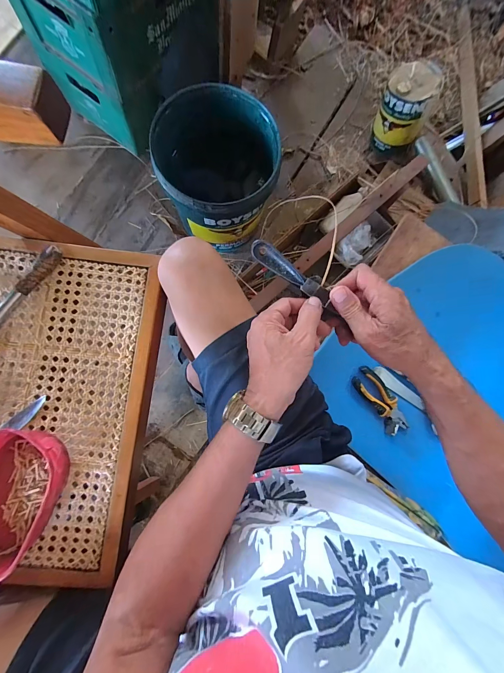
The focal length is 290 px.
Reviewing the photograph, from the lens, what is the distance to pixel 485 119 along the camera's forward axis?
1.273 m

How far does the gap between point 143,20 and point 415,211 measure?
2.994 feet

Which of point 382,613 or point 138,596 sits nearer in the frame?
point 382,613

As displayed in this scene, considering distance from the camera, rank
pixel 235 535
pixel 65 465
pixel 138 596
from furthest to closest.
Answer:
pixel 65 465, pixel 235 535, pixel 138 596

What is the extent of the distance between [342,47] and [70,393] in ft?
5.003

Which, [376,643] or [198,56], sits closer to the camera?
[376,643]

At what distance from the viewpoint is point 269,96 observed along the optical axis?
1076 millimetres

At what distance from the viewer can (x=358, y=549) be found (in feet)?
0.707

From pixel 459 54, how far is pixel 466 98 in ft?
0.833

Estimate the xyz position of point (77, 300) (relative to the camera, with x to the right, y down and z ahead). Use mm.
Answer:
(-278, -57, 455)

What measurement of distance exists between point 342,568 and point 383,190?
76.2cm

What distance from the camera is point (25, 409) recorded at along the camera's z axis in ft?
1.424

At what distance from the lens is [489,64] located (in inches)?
49.59

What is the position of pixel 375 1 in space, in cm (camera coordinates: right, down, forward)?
(57.1, -154.3, 131.9)

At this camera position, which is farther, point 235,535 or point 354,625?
point 235,535

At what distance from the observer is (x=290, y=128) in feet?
3.594

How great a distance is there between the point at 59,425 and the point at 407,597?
0.468m

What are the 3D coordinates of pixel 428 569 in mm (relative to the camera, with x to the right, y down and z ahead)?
(119, 157, 192)

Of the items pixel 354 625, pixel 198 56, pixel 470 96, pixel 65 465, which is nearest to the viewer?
pixel 354 625

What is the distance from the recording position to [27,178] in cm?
90.3

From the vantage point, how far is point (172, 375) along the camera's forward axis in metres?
0.894

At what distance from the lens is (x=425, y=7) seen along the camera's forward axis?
1.327m

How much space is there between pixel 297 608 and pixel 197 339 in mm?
321
